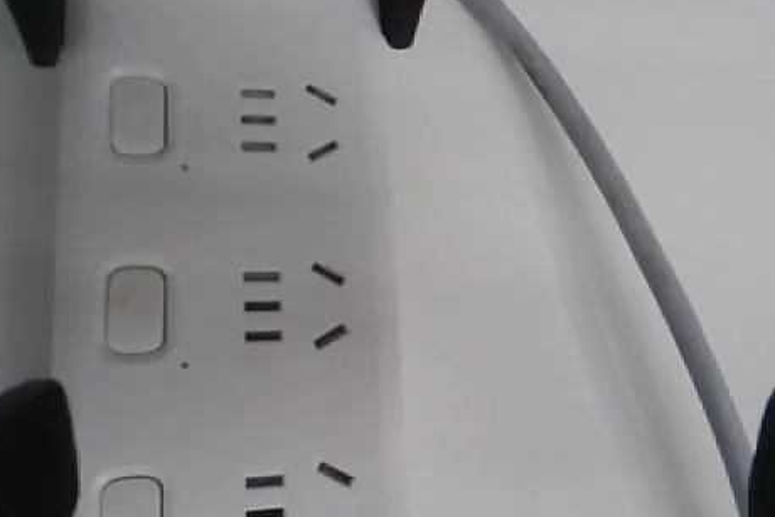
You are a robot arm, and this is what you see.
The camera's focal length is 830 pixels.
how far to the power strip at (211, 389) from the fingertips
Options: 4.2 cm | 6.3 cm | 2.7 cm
6.3 cm
